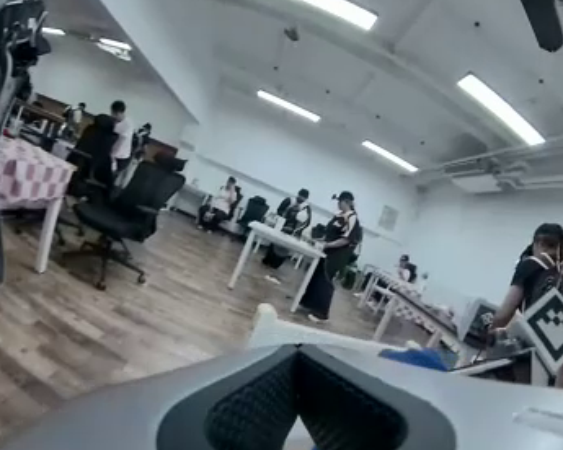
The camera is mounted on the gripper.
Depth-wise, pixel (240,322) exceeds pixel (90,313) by 0.80 meters.
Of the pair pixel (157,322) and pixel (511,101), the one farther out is pixel (511,101).
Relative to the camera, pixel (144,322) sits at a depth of 1.44 meters.
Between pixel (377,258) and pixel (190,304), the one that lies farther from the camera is pixel (377,258).
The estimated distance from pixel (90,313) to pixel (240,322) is 1.16 meters.
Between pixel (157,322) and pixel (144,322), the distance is 0.09 meters.
